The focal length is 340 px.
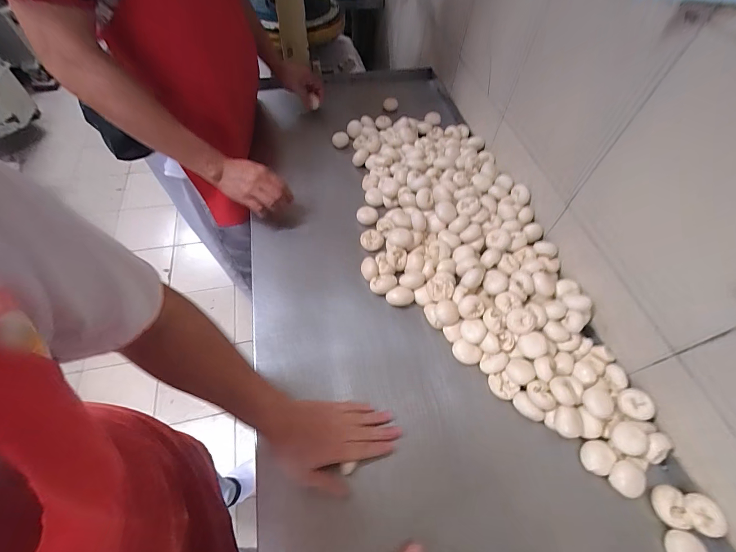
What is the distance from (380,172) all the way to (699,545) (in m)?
0.852

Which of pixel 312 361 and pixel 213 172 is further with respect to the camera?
pixel 213 172

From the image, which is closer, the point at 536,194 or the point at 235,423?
the point at 536,194

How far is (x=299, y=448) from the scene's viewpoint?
0.462 m

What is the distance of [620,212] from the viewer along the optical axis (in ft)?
1.965

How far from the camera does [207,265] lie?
6.226 feet

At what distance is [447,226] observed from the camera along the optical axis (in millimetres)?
726

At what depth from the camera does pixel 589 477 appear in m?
0.505

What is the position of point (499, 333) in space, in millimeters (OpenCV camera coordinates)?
(234, 101, 595)

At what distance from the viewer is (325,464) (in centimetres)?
47.1

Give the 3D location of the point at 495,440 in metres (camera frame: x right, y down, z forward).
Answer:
(0.201, 0.260, 0.531)

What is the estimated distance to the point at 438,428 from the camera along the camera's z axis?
0.543 meters

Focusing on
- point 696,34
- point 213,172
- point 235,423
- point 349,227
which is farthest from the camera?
point 235,423

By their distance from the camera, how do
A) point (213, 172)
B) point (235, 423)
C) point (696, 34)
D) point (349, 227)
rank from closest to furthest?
point (696, 34) → point (213, 172) → point (349, 227) → point (235, 423)

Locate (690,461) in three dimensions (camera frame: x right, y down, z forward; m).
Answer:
(0.468, 0.269, 0.487)

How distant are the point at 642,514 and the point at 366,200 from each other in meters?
0.745

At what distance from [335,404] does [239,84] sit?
101.1 cm

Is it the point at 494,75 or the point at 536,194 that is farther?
the point at 494,75

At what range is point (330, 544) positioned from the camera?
0.452 m

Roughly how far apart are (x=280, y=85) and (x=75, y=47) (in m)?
0.628

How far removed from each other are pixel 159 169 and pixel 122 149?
7.9cm

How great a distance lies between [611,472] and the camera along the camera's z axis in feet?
1.637

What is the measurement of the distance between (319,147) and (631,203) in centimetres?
72.9
